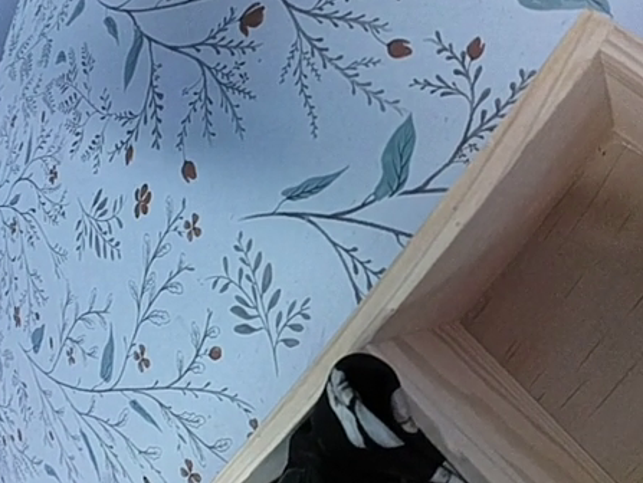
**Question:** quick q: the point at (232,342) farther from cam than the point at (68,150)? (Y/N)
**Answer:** N

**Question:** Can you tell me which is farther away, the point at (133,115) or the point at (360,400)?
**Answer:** the point at (133,115)

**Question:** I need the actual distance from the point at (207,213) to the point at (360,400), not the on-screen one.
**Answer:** 0.140m

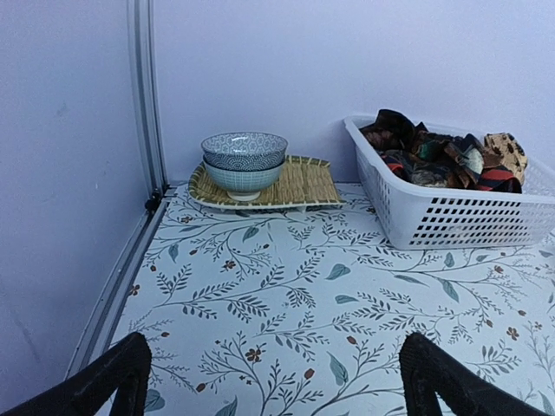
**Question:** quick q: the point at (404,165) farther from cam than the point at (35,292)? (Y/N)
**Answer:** Y

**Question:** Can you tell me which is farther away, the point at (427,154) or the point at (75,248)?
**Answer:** the point at (427,154)

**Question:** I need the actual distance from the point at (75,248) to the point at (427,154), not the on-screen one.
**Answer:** 0.452m

